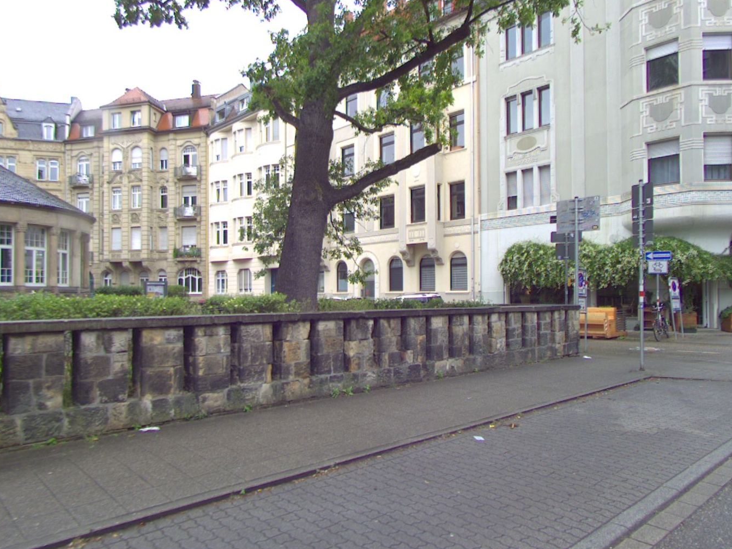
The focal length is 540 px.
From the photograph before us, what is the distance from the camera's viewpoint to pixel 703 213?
21.2m

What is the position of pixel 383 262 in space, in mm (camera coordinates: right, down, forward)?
(1039, -678, 33050)

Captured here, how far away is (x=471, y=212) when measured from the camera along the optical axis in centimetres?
2887

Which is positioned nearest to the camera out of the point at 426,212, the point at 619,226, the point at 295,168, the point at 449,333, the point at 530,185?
the point at 449,333

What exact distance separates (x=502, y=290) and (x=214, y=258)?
27.3 metres

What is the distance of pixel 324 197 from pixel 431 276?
734 inches

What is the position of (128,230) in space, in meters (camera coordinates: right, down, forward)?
(-22.07, -3.91, 48.56)

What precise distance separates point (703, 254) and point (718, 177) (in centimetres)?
289

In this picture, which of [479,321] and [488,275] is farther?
[488,275]

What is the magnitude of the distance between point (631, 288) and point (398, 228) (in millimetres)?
12395

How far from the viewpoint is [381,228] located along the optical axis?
3322 cm

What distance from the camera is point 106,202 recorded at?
161 ft

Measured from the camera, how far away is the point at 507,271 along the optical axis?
26242 millimetres

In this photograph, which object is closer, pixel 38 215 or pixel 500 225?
pixel 38 215

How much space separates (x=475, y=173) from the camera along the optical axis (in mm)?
28747

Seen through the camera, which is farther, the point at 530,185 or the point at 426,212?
the point at 426,212

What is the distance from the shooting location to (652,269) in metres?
20.1

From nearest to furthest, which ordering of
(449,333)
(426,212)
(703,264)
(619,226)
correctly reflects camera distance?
(449,333), (703,264), (619,226), (426,212)

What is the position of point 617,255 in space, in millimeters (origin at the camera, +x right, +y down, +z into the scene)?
(10062, -711, 22857)

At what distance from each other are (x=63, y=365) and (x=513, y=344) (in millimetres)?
8030

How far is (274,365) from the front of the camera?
671 centimetres

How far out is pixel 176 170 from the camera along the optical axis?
161 feet

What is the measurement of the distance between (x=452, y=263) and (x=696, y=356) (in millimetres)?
16431
